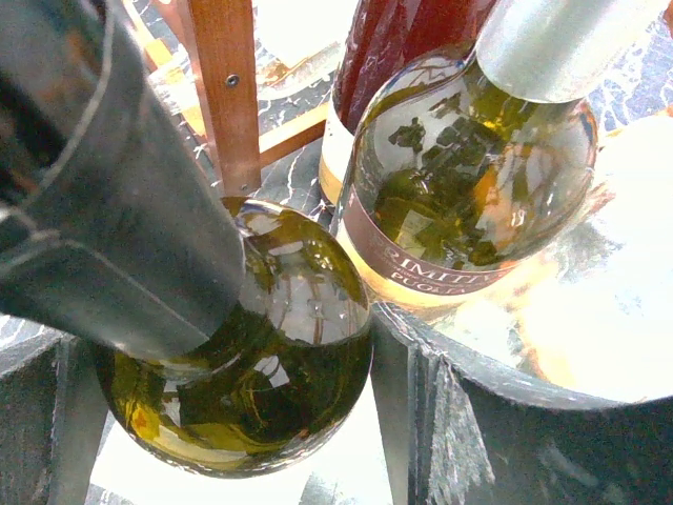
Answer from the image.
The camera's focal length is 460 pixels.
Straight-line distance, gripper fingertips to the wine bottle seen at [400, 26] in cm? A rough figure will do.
approx. 13 centimeters
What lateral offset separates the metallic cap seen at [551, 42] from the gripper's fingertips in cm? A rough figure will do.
right: 6 centimeters
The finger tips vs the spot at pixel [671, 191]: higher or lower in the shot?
lower
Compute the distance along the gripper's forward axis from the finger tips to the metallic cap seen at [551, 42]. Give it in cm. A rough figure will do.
approx. 1 centimeter
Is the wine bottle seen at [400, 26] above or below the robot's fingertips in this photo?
above
